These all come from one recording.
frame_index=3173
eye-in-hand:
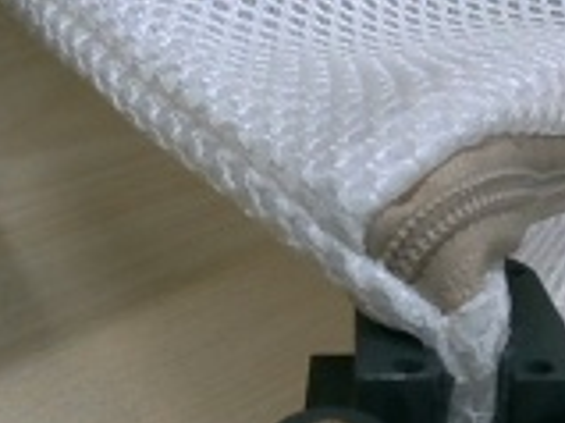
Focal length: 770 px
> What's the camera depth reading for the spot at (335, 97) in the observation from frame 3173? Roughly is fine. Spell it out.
Eleven centimetres
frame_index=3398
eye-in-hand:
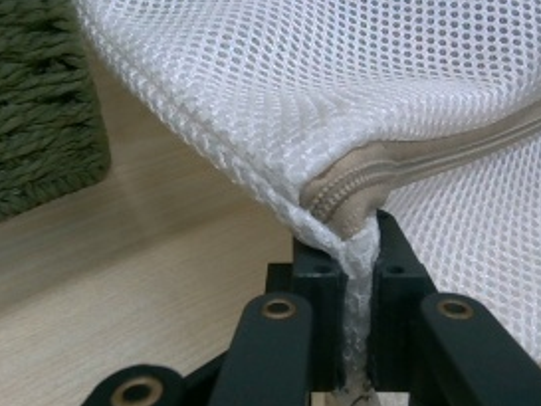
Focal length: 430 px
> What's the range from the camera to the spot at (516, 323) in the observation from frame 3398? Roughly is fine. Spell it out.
Thirteen centimetres
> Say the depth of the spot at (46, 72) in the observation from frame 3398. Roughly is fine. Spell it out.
Thirteen centimetres
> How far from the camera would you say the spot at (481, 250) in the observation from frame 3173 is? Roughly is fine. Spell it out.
Ten centimetres
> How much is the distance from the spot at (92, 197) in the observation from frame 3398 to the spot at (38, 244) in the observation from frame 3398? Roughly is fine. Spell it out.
Three centimetres
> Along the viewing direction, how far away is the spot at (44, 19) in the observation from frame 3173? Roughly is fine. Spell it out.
Fourteen centimetres
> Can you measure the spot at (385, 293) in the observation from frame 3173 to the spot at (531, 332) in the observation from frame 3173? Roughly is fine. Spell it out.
Two centimetres
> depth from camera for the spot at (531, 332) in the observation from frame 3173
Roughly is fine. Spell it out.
Nine centimetres
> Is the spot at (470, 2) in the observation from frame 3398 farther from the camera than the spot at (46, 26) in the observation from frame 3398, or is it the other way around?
The spot at (470, 2) in the observation from frame 3398
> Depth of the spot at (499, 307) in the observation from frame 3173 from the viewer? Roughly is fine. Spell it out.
Nine centimetres
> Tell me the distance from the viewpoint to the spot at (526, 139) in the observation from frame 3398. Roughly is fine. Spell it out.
Seventeen centimetres
